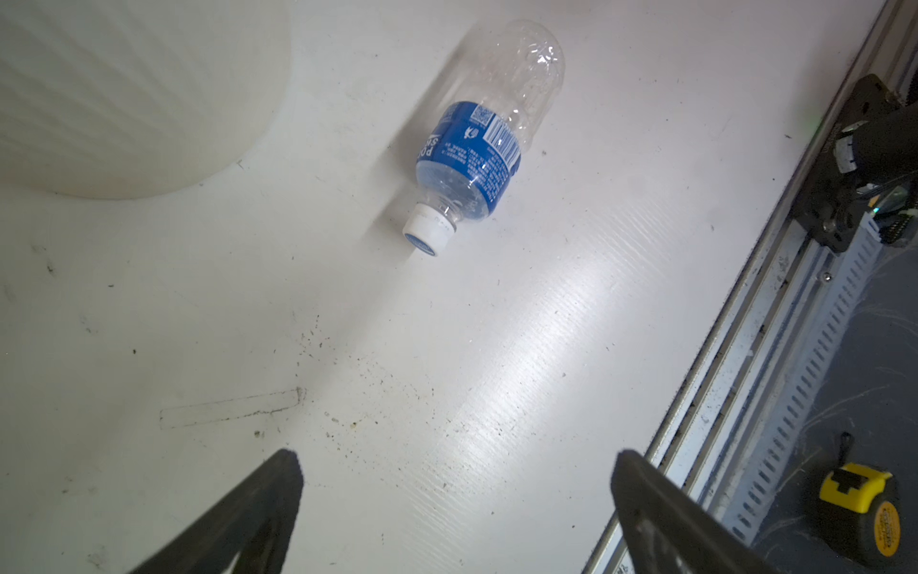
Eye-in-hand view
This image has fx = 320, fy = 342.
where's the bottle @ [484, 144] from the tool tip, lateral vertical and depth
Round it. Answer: right 2 centimetres, up 7 centimetres, forward 15 centimetres
